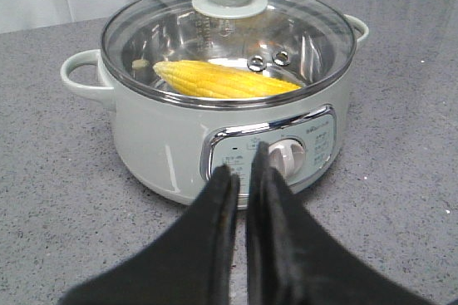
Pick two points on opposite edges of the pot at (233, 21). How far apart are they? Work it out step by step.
True span ≈ 24.3 cm
Opposite edges: (102, 35), (341, 144)
Apparent span = √((341 − 102)² + (144 − 35)²) = 263 px
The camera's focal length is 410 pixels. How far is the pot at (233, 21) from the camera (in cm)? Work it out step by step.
Depth = focal length × true span ÷ apparent span = 410 × 24.3 ÷ 263 = 37.9 cm
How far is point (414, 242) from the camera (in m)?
0.36
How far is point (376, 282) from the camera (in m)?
0.06
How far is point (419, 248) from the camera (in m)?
0.36
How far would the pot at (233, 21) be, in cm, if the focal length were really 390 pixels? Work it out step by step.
Depth = focal length × true span ÷ apparent span = 390 × 24.3 ÷ 263 = 36.0 cm
